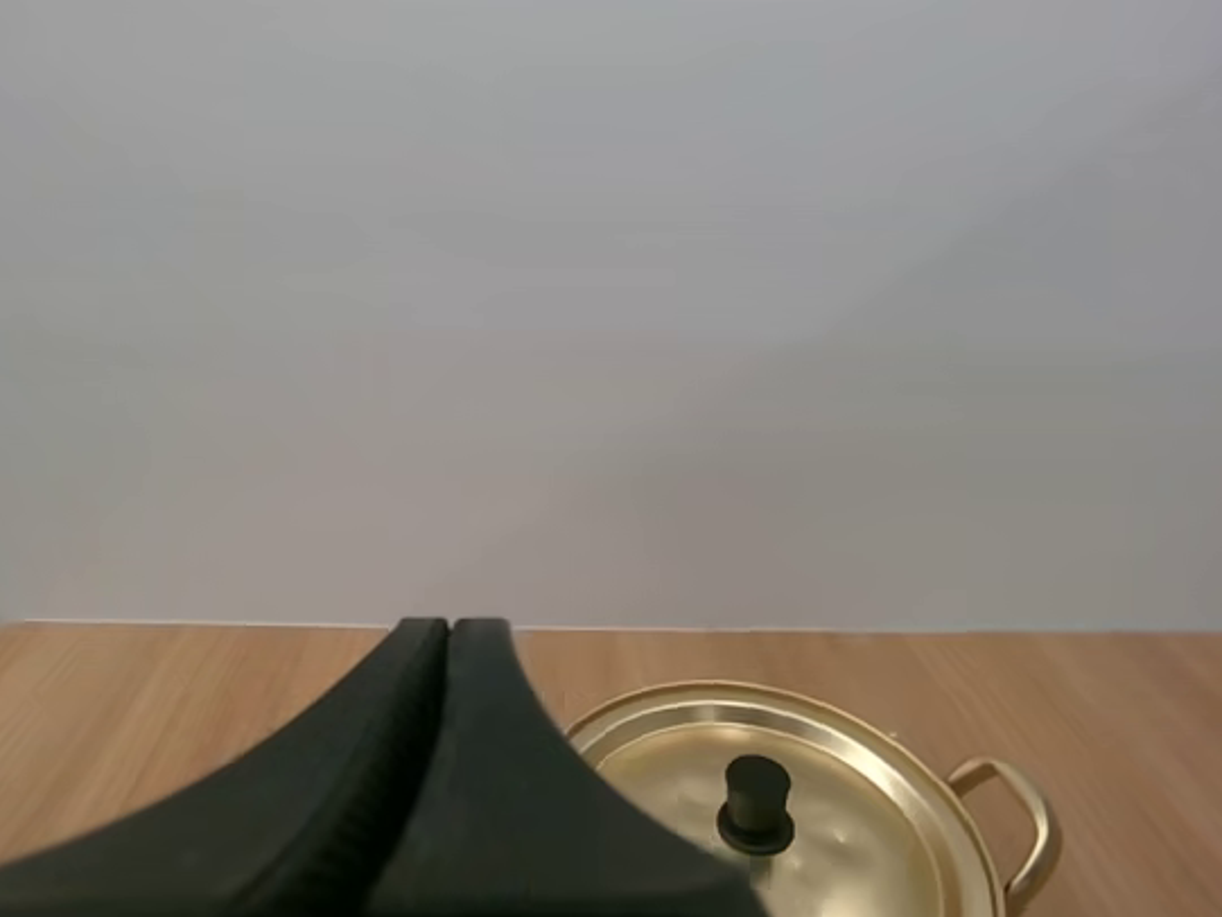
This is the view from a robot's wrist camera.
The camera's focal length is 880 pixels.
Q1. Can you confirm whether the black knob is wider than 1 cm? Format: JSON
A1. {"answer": true}

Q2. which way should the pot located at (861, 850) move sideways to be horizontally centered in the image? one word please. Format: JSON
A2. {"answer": "left"}

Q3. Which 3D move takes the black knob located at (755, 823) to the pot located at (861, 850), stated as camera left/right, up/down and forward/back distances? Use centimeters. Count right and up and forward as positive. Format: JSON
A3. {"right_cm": 4.1, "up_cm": -1.4, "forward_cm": 0.8}

